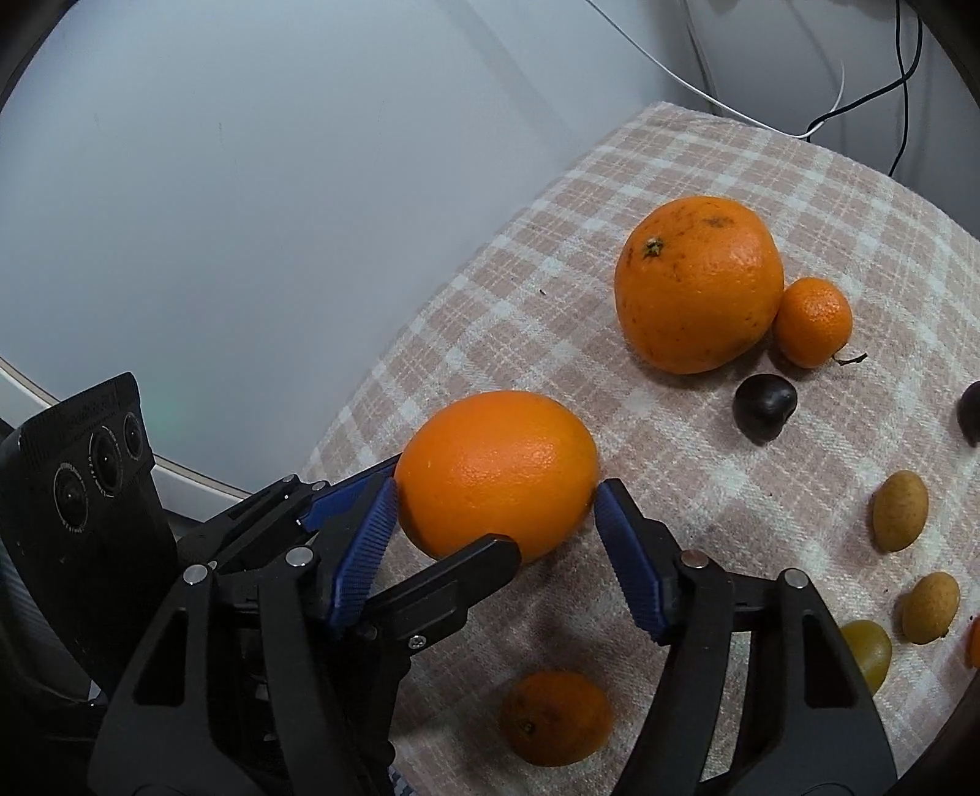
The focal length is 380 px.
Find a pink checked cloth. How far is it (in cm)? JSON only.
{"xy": [715, 500], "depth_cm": 11.3}
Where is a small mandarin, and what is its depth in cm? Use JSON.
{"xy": [812, 322], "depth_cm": 9.6}
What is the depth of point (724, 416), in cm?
12.5
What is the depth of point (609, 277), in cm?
18.6
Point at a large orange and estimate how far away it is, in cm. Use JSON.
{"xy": [497, 472], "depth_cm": 10.4}
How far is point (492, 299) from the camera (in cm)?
22.0
